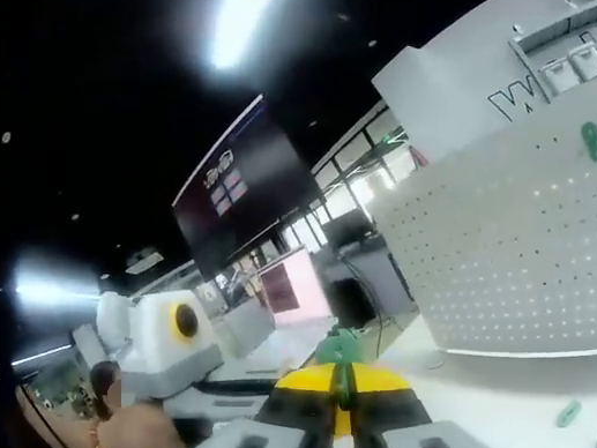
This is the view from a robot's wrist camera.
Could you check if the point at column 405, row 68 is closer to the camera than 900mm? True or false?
False
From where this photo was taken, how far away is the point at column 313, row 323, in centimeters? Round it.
Close to 72cm.
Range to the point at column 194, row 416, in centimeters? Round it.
Depth: 10cm.
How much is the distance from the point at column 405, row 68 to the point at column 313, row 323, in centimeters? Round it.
approx 296cm
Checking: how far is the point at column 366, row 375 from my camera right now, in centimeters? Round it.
The point at column 366, row 375 sits about 8cm away.
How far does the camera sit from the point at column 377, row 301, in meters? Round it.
Estimated at 2.58m.
